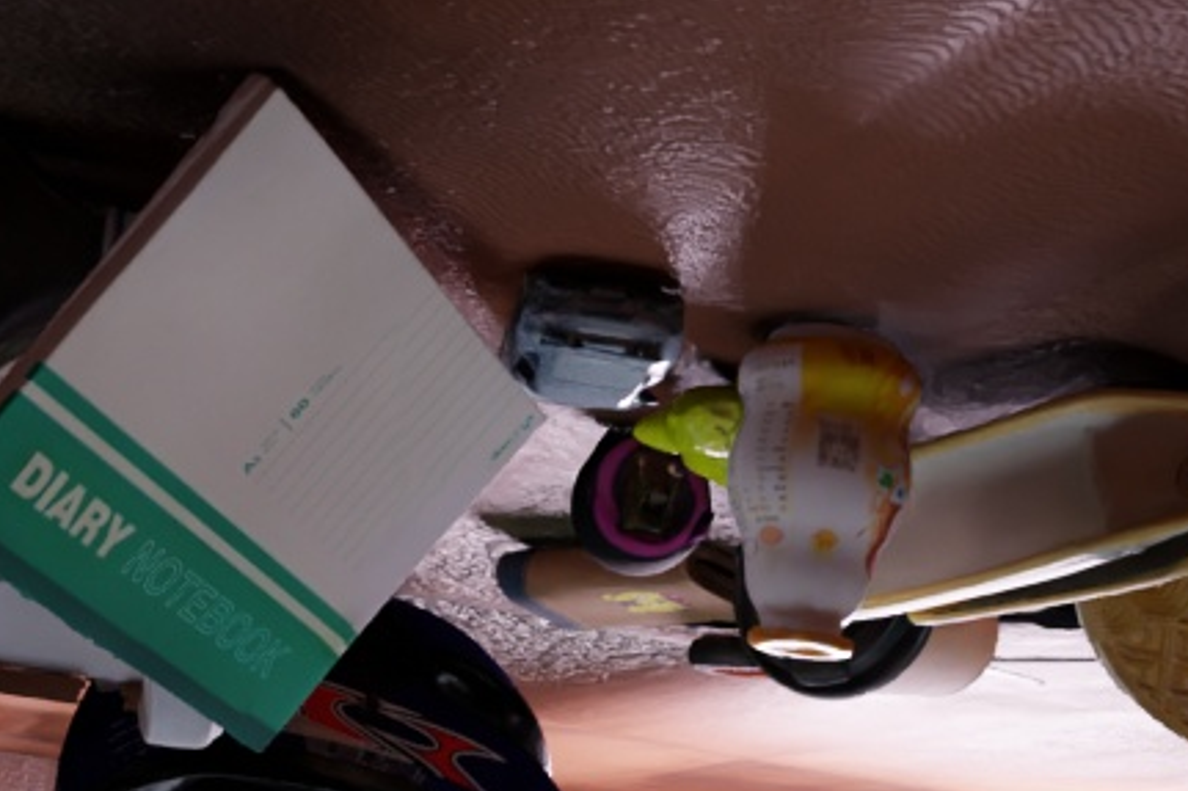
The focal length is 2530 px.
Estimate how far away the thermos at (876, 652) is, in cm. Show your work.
Edges: (755, 662), (995, 653)
Real size across the view ≈ 10.5 cm
Apparent size = √((995 - 755)² + (662 - 653)²) = 240 px
Distance from the camera = focal length × real size / apparent size = 2530 × 10.5 / 240 = 110.7 cm
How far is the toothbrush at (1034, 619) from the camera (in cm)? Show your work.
Edges: (730, 619), (1079, 616)
Real size across the view ≈ 17.9 cm
Apparent size = √((1079 - 730)² + (619 - 616)²) = 349 px
Distance from the camera = focal length × real size / apparent size = 2530 × 17.9 / 349 = 129.8 cm
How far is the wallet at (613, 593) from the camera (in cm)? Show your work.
Edges: (500, 590), (721, 592)
Real size across the view ≈ 11.2 cm
Apparent size = √((721 - 500)² + (592 - 590)²) = 221 px
Distance from the camera = focal length × real size / apparent size = 2530 × 11.2 / 221 = 128.2 cm
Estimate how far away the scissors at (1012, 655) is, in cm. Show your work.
Edges: (688, 660), (1096, 660)
Real size across the view ≈ 20.5 cm
Apparent size = 1096 - 688 = 408 px
Distance from the camera = focal length × real size / apparent size = 2530 × 20.5 / 408 = 127.1 cm
